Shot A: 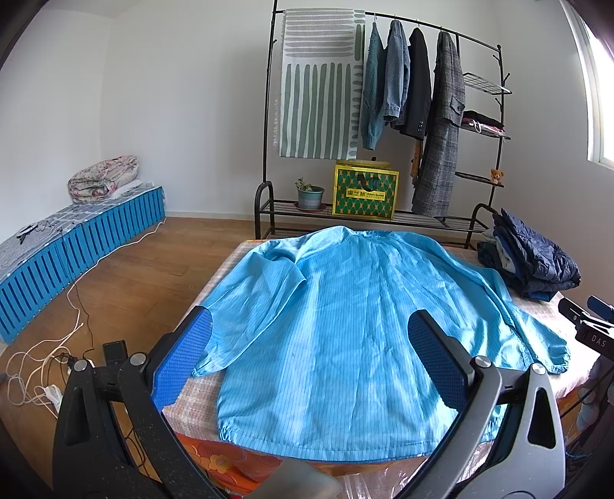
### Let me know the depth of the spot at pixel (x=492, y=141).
125 centimeters

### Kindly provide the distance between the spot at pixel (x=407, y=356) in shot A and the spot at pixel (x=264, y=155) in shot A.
122 centimeters

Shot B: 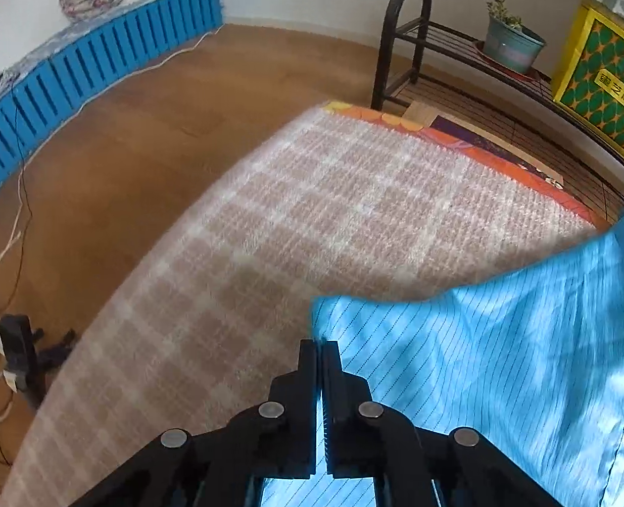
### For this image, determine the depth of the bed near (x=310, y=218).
23 centimeters

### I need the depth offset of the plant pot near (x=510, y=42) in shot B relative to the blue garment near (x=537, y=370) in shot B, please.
33 centimeters

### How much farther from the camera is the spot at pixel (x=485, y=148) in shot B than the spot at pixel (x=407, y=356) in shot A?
11 centimeters

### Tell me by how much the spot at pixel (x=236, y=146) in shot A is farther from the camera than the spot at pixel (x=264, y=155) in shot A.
38 centimeters

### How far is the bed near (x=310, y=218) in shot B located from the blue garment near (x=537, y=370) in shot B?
19 centimeters

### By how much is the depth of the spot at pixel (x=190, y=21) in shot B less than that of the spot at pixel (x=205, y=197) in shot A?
72 centimeters

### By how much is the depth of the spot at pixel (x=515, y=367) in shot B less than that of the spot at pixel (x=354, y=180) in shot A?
103 centimeters

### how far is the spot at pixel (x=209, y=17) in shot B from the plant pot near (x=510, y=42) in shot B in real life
144 centimeters

